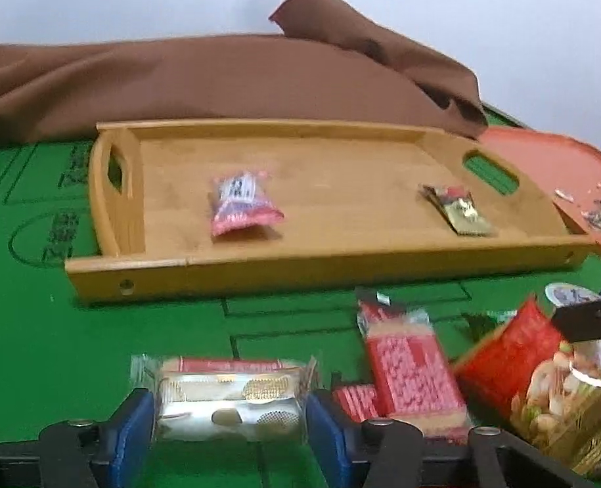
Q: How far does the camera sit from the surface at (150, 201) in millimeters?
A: 339
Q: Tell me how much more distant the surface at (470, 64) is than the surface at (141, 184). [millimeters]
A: 761
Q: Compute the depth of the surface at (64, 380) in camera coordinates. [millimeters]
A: 200
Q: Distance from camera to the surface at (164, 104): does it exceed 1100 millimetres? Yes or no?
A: No
